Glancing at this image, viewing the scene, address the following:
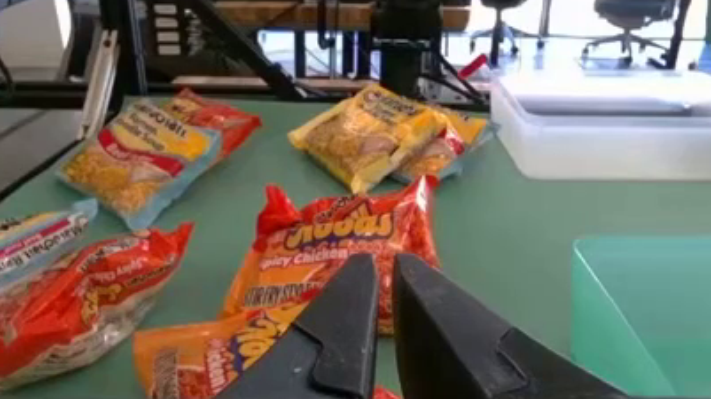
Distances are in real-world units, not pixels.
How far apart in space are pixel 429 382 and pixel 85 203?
0.356 m

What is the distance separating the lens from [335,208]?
1.277 ft

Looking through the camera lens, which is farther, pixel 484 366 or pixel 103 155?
pixel 103 155

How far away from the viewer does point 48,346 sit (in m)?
0.296

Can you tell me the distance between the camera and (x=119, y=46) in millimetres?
745

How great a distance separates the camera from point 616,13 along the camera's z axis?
4599 millimetres

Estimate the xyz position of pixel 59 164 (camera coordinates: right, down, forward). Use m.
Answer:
(-0.295, -0.035, 0.567)

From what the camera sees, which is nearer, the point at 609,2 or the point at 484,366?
the point at 484,366

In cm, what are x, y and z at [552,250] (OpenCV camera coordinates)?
(15.3, 4.0, 45.5)

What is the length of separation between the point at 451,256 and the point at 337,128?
0.695ft

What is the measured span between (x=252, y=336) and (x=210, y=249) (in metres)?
0.179

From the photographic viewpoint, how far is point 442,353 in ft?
0.239

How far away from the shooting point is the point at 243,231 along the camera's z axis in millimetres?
475

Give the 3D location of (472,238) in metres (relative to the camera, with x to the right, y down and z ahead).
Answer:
(0.094, 0.031, 0.469)

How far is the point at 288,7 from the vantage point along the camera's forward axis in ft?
5.987

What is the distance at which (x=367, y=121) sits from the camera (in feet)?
1.943

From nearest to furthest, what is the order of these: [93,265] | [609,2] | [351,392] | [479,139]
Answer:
1. [351,392]
2. [93,265]
3. [479,139]
4. [609,2]

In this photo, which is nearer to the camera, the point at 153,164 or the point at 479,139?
the point at 153,164

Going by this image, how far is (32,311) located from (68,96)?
1.886ft

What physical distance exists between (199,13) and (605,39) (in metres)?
4.597

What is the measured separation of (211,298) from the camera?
38.9 cm

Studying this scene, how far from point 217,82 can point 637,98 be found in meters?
0.565

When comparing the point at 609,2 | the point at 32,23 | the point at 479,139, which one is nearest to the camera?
the point at 479,139
